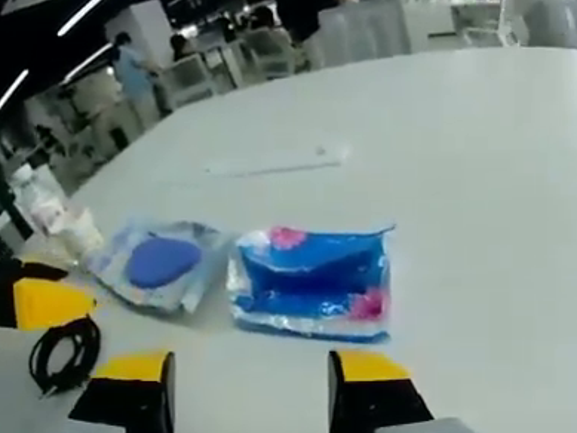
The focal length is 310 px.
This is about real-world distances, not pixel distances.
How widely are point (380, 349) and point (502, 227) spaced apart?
6.25 inches

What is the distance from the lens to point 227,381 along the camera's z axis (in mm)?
208

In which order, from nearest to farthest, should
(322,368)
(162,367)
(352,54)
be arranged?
1. (162,367)
2. (322,368)
3. (352,54)

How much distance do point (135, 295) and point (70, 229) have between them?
14.2cm

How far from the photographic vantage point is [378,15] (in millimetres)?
1209

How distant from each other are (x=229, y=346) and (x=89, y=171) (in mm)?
4845

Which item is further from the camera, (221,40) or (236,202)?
(221,40)

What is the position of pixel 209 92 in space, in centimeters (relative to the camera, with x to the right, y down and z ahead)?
(-73.9, -120.8, 281.6)

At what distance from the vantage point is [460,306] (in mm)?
200

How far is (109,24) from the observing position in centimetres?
396.9

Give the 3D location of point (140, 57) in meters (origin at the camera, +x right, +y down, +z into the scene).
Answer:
(-1.697, -1.903, 3.061)

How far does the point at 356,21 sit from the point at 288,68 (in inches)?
55.42

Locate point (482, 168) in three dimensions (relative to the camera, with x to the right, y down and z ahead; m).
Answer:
(0.225, -0.053, 0.308)

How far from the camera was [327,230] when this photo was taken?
1.029 ft

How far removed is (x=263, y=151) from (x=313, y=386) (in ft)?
1.312

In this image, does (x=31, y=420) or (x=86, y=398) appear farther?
(x=31, y=420)

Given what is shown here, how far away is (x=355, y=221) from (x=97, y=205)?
559 millimetres

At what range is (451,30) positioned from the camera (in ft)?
11.976

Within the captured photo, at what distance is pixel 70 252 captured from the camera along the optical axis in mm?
355

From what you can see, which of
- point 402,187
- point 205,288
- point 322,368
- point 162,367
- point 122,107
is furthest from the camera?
point 122,107

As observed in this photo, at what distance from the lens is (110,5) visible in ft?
12.578

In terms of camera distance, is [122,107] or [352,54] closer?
[352,54]

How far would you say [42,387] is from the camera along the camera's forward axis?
0.720 ft
